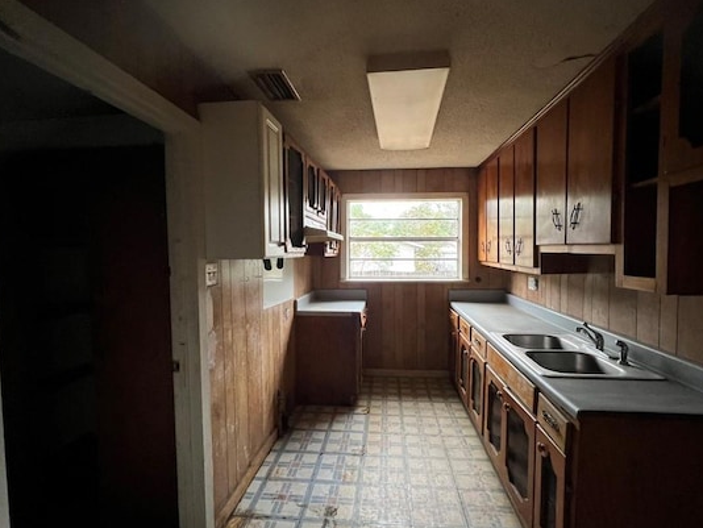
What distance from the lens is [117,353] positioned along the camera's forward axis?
1790 millimetres

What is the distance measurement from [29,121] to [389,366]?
138 inches

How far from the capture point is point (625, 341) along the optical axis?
1.75 metres

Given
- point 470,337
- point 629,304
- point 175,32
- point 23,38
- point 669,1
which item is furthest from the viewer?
point 470,337

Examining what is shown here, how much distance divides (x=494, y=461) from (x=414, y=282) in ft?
6.64

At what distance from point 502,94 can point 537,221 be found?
0.77 meters

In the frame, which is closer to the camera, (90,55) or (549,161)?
(90,55)

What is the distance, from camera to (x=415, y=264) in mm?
3980

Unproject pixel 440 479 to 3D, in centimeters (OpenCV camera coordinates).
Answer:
(55, 133, 210)

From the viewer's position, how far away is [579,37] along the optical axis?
1.38m

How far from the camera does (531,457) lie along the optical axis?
60.6 inches

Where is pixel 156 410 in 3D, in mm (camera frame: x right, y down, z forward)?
(-986, 740, 1778)

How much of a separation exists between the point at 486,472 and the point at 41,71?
313 cm

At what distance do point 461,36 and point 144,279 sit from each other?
1.82m

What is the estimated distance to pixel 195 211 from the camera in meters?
1.56

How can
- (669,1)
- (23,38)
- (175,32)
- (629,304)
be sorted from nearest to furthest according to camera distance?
(23,38), (669,1), (175,32), (629,304)

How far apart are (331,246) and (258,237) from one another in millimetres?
1854

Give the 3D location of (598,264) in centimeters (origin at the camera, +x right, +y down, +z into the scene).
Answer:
(152, 0, 207)

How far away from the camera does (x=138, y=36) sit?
4.02 ft

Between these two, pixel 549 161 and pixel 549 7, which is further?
pixel 549 161

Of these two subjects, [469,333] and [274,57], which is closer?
[274,57]

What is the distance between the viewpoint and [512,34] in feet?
4.50

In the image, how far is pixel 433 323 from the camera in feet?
12.7
